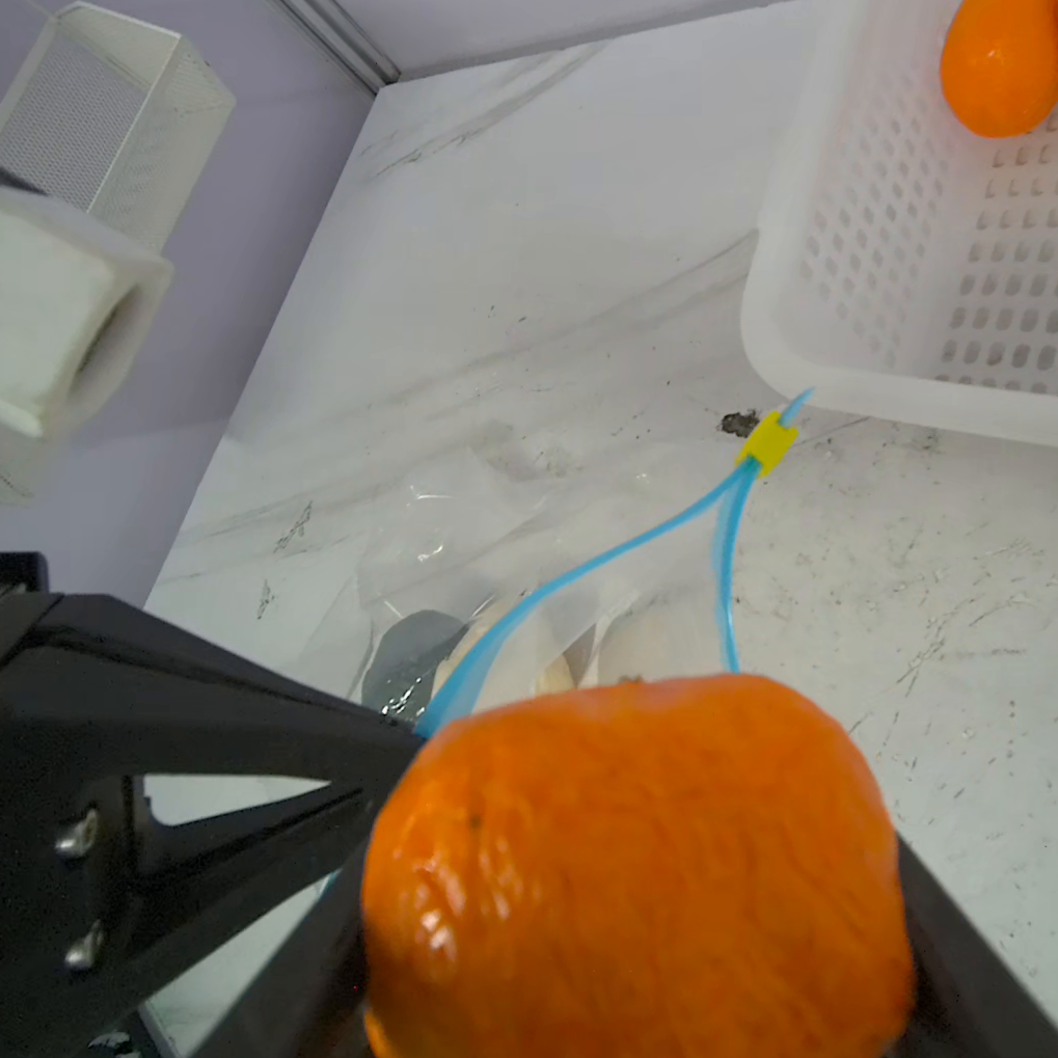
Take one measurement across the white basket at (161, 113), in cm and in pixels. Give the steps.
Physical size ≈ 15.1 cm
Opposite edges: (23, 66), (204, 163)
Apparent size = √((204 − 23)² + (163 − 66)²) = 205 px
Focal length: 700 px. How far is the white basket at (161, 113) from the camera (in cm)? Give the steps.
Distance from the camera = focal length × physical size ÷ apparent size = 700 × 15.1 ÷ 205 = 51.6 cm
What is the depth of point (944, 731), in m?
0.273
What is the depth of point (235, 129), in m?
0.663
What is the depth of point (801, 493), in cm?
33.6
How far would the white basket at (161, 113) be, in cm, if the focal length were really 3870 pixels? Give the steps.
Distance from the camera = focal length × physical size ÷ apparent size = 3870 × 15.1 ÷ 205 = 285.1 cm
